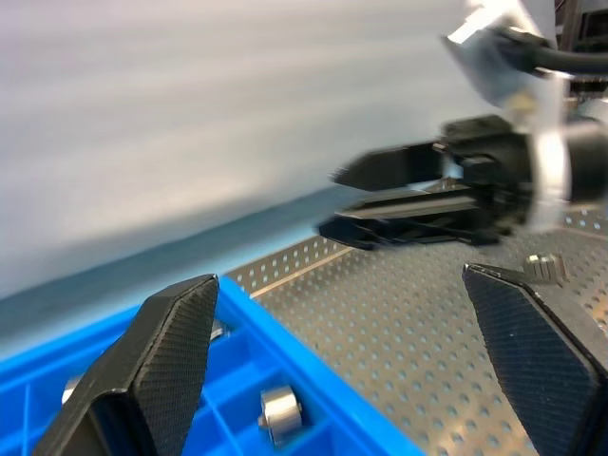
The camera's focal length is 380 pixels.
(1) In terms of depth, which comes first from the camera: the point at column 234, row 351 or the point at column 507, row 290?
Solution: point at column 507, row 290
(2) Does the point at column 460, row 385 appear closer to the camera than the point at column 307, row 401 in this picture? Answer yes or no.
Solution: no
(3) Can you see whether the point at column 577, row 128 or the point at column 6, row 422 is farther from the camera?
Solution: point at column 6, row 422
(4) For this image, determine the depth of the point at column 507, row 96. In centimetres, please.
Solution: 17.4
